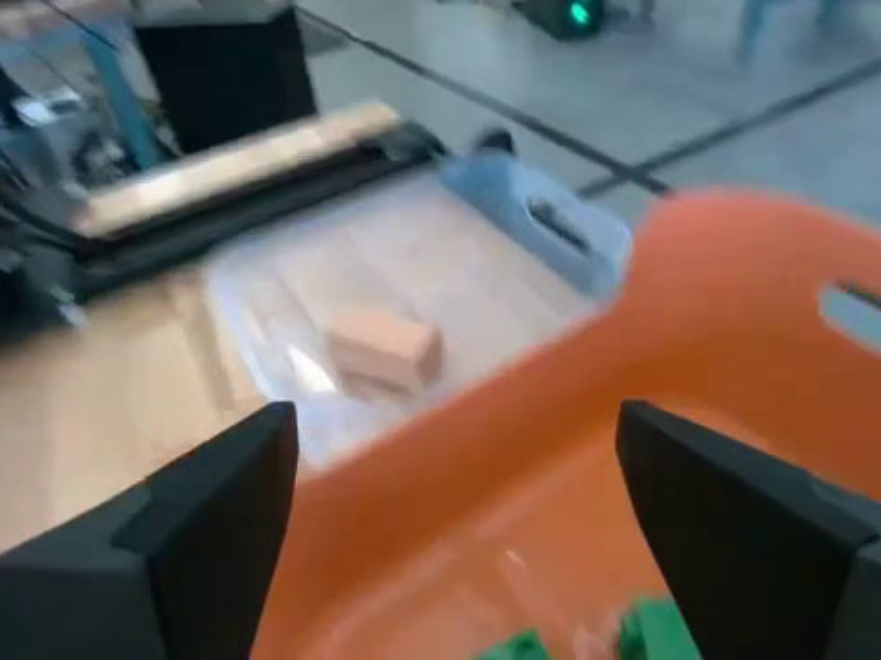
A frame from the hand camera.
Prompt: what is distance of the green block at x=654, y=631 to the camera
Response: 19.9 centimetres

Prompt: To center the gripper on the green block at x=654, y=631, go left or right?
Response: right

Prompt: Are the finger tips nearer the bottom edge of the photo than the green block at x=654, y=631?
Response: no

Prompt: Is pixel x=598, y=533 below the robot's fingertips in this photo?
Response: yes

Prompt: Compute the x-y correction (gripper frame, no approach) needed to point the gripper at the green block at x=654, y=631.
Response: right: 7.1 centimetres, down: 11.1 centimetres

